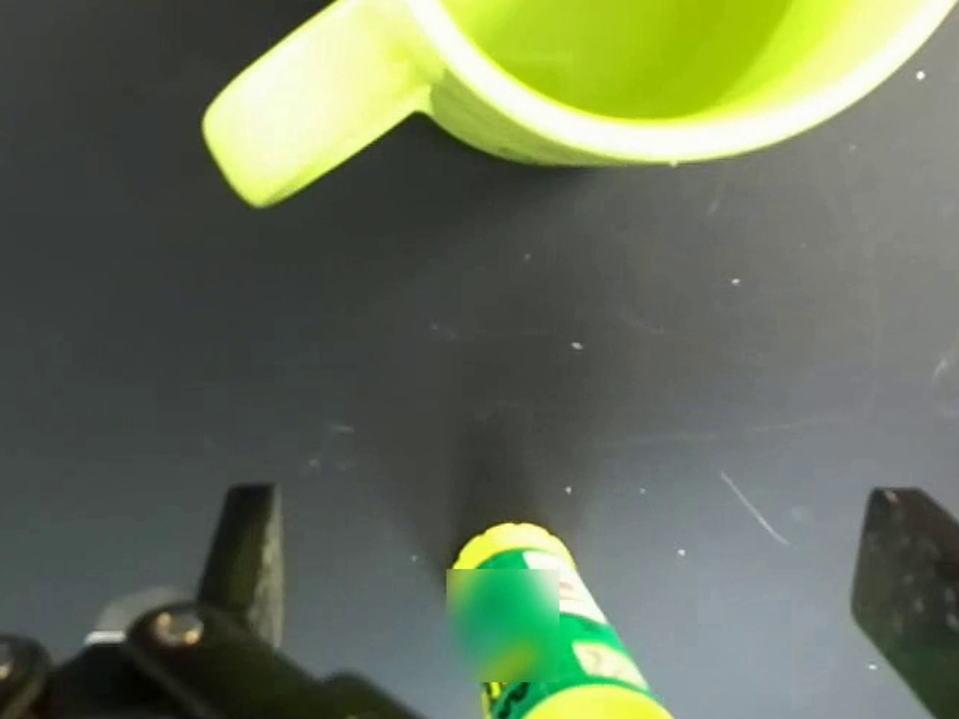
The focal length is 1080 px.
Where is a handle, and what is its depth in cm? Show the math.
Position in the image: (332, 88)
Endpoints: (281, 41), (358, 151)
Size in the image = √((358 - 281)² + (151 - 41)²) = 134 px
Real size ≈ 2.1 cm
Distance from the camera = focal length × real size / size in the image = 1080 × 2.1 / 134 = 16.9 cm
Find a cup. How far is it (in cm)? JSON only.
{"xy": [613, 15], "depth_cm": 23.6}
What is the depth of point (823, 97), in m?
0.147
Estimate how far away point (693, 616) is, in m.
0.266
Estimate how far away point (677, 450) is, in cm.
25.7
